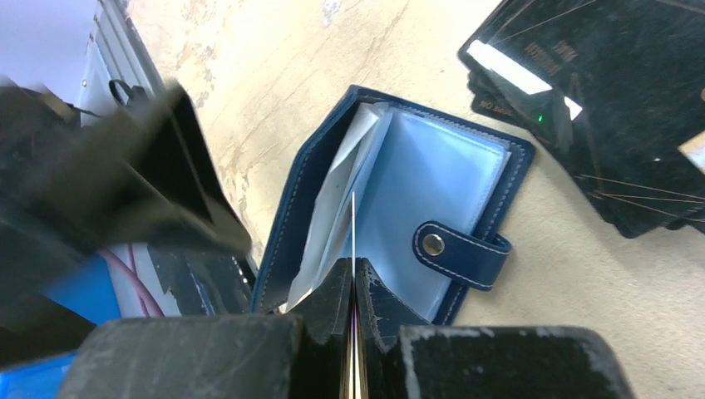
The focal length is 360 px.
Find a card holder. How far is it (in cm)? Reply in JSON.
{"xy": [439, 178], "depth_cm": 16.2}
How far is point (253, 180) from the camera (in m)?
0.287
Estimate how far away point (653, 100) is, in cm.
10.7
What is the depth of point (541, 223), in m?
0.153
